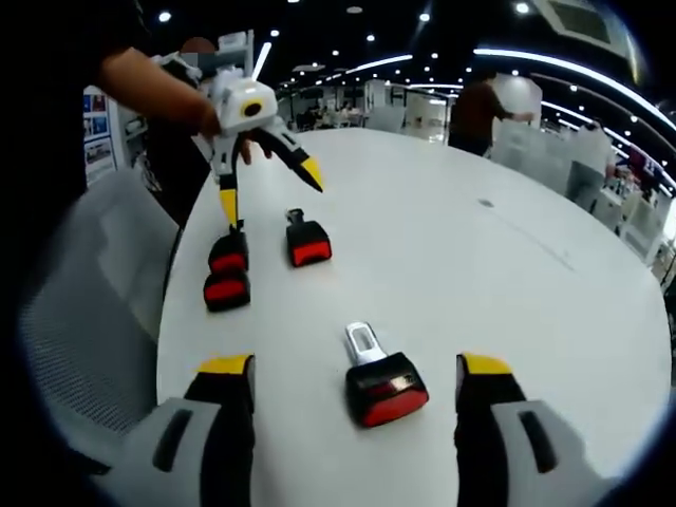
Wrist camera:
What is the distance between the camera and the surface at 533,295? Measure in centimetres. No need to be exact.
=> 21
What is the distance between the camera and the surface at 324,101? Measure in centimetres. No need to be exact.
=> 513
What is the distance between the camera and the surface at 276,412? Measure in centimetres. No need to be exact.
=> 13
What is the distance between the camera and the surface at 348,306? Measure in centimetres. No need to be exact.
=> 22
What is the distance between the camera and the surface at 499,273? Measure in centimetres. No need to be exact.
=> 25
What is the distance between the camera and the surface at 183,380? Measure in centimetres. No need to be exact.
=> 14
